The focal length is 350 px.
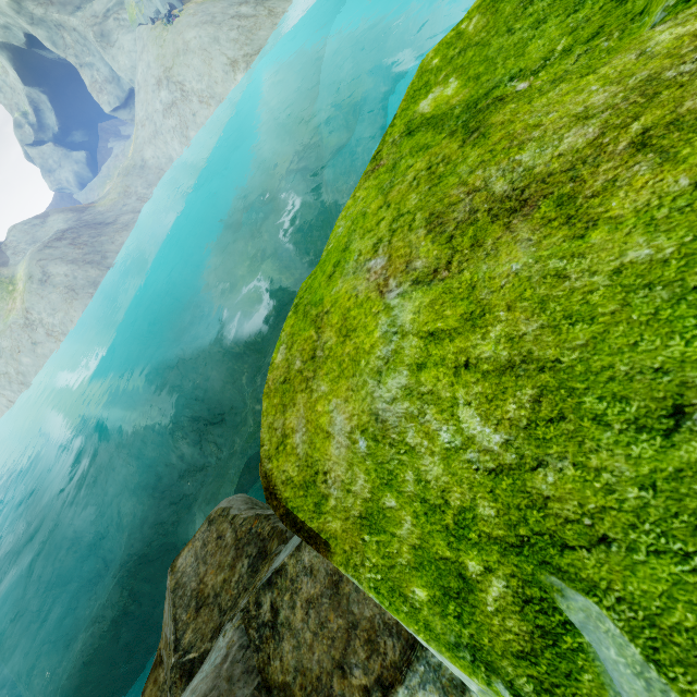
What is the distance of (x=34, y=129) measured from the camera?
5000 centimetres

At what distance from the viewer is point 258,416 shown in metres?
17.8

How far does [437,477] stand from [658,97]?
1210 mm

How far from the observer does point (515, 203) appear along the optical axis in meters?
1.11

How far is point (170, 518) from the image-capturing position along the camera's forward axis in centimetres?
2047

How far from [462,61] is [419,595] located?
2.63 metres

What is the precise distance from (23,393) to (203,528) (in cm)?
3293

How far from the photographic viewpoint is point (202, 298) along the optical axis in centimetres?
2561

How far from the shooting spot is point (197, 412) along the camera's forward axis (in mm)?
22219

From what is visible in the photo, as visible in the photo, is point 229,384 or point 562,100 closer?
point 562,100

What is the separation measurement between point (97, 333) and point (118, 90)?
35100 millimetres

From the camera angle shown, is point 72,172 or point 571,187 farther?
point 72,172

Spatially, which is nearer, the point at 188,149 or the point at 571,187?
the point at 571,187

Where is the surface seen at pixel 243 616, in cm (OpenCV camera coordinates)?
(-96, 246, 320)

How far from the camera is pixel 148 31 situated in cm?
3422

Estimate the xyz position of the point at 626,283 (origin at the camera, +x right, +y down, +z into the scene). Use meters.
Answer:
(0.65, -0.15, 0.82)

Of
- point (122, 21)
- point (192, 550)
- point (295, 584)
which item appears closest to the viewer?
point (295, 584)

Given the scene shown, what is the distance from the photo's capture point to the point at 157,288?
25984 millimetres

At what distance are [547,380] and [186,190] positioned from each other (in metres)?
39.0

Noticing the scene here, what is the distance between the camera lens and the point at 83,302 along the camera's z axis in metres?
26.9

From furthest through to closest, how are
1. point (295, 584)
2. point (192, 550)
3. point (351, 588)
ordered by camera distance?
1. point (192, 550)
2. point (295, 584)
3. point (351, 588)

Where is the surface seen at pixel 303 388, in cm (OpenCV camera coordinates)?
(-20, 18, 158)

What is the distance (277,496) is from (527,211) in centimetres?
147
